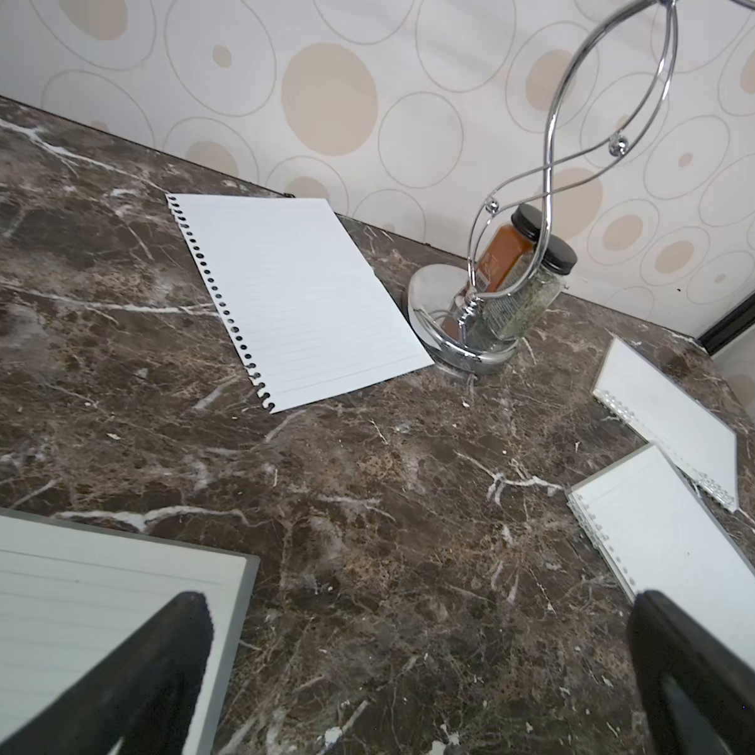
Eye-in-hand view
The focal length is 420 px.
Prompt: Given the gripper's current pointing direction, how far ahead of the fingertips is the small jar at pixel (511,313)? (Unit: centimetres) No need to be exact. Digits only.
Response: 36

Prompt: For alignment with the small jar at pixel (511,313), would you move the gripper left or right?
Response: right

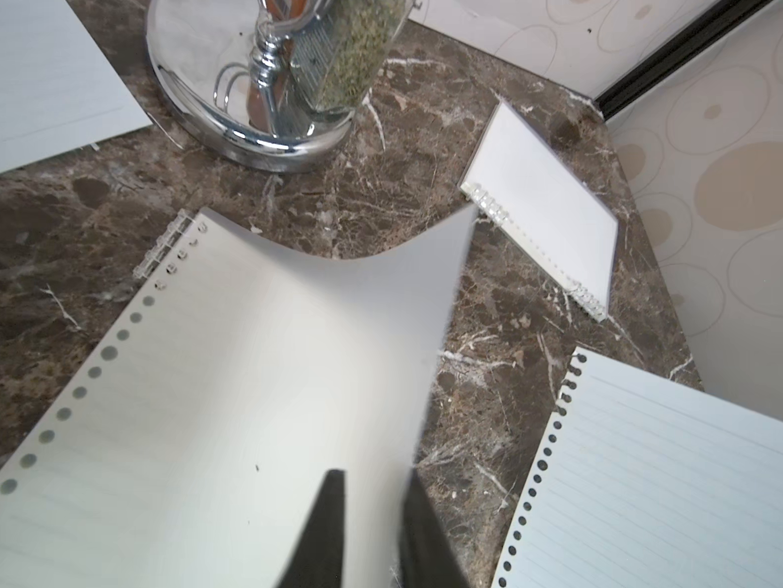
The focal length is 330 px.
Prompt: Given the gripper's current pointing direction, how far ahead of the fingertips is the lined notebook at pixel (231,393)? (Unit: centimetres) No need to be exact. Digits only.
Response: 8

Prompt: For alignment with the lined page at pixel (9,92), would you move the gripper left or right?
Response: left

